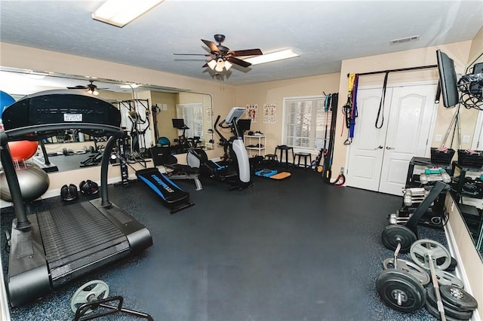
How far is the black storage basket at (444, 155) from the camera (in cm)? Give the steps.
Opposite edges: (430, 153), (454, 153)
True size ≈ 36.9 cm
Size in the image = 454 - 430 = 24 px
Focal length ≈ 210 px
Depth = focal length × true size / size in the image = 210 × 36.9 / 24 = 322.9 cm
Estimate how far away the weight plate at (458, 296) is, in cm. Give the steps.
Opposite edges: (439, 288), (477, 307)
True size ≈ 32.7 cm
Size in the image = √((477 - 439)² + (307 - 288)²) = 42 px
Depth = focal length × true size / size in the image = 210 × 32.7 / 42 = 163.5 cm
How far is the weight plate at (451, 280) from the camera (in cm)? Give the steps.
Opposite edges: (436, 276), (462, 281)
True size ≈ 24.0 cm
Size in the image = √((462 - 436)² + (281 - 276)²) = 26 px
Depth = focal length × true size / size in the image = 210 × 24.0 / 26 = 193.8 cm
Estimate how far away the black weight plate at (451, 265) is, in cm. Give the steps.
Opposite edges: (455, 258), (446, 271)
True size ≈ 15.9 cm
Size in the image = √((455 - 446)² + (271 - 258)²) = 16 px
Depth = focal length × true size / size in the image = 210 × 15.9 / 16 = 208.7 cm
